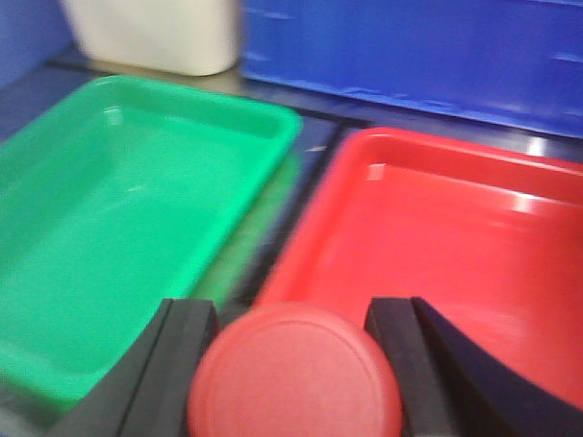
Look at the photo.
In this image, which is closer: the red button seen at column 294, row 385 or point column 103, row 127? It's the red button seen at column 294, row 385.
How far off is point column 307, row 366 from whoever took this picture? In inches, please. Point column 307, row 366 sits about 3.3 inches away.
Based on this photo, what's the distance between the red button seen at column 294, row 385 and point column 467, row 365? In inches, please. Around 1.2 inches.
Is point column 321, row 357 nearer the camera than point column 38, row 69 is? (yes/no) yes
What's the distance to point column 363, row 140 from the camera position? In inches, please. Its depth is about 17.8 inches.
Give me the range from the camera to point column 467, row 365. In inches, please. Somewhere near 3.3 inches.
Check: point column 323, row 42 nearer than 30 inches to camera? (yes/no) yes
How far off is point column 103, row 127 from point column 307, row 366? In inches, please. Around 20.3 inches.
